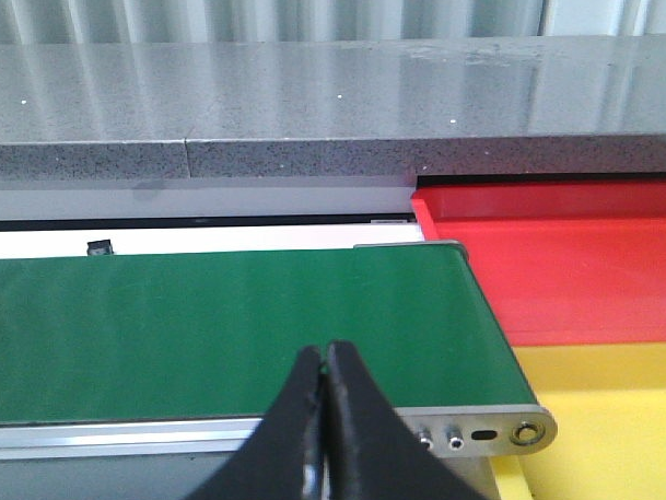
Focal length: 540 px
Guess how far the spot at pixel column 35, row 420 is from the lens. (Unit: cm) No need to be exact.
24 cm.
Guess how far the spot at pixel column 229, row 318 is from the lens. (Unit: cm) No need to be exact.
31 cm.
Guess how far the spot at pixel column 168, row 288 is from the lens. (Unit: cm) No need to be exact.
33 cm.
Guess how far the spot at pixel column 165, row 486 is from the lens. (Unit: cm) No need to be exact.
26 cm.
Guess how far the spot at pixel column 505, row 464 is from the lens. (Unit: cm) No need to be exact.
26 cm.
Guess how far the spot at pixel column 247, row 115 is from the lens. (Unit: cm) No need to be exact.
57 cm.
